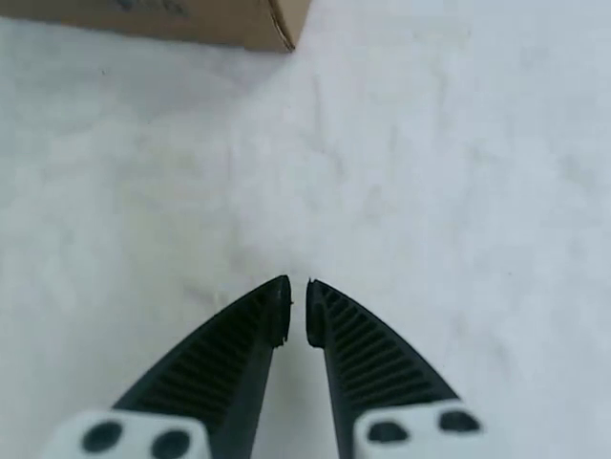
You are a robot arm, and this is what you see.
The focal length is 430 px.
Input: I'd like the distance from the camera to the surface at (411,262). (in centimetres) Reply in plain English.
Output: The surface at (411,262) appears at a camera distance of 14.2cm.
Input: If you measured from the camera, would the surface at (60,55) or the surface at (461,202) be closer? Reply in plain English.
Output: Of the surface at (60,55) and the surface at (461,202), the camera is closer to the surface at (461,202).
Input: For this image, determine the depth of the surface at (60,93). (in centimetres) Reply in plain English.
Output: The surface at (60,93) appears at a camera distance of 18.2cm.
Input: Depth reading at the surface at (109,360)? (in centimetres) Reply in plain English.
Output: The camera sees the surface at (109,360) at a depth of 15.3cm.
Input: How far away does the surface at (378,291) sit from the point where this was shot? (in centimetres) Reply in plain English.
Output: The scene depth at the surface at (378,291) is 14.2cm.
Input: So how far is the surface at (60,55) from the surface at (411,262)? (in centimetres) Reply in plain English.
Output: distance from the surface at (60,55) to the surface at (411,262) is roughly 17.1cm
